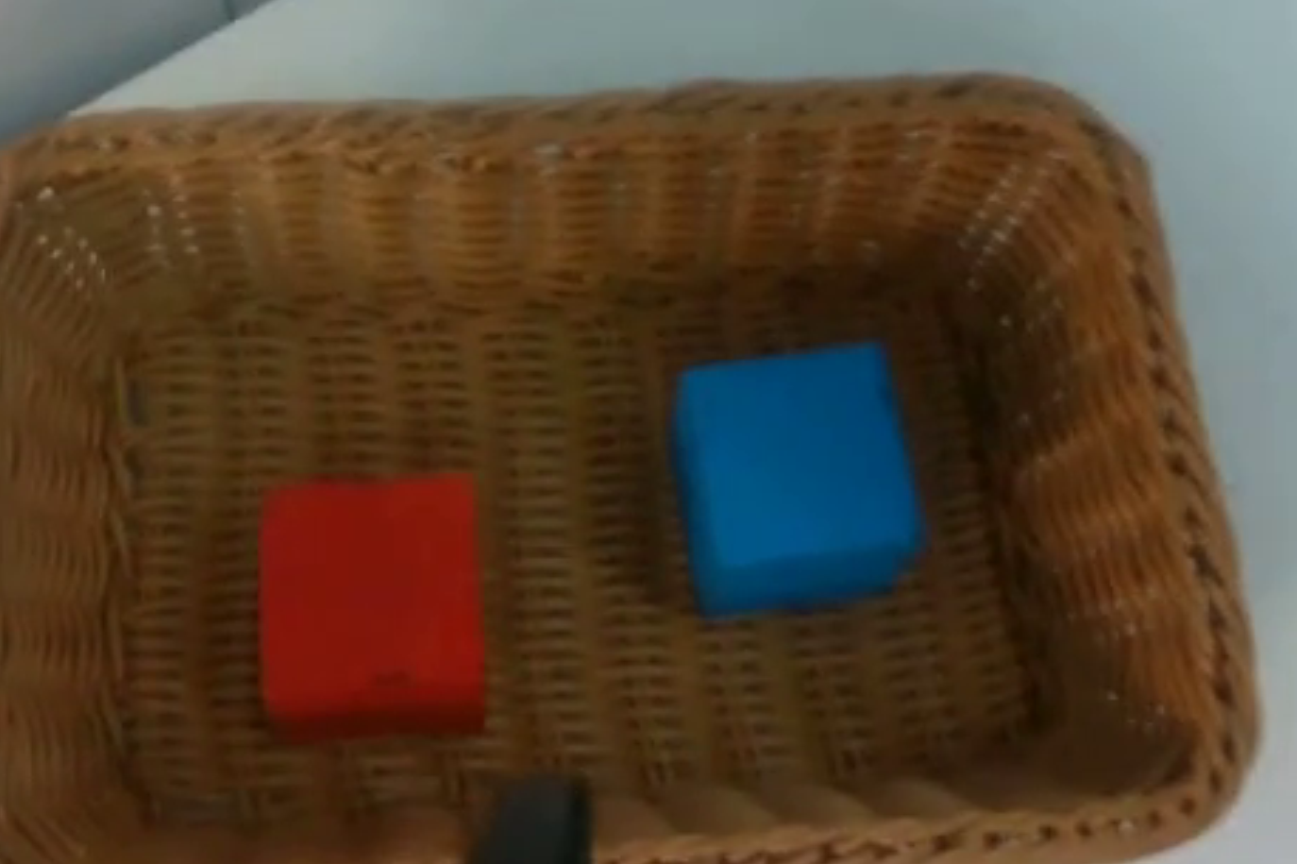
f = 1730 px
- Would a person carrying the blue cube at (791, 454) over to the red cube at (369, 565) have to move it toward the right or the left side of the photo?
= left
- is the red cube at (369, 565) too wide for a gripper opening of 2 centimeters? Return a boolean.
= true
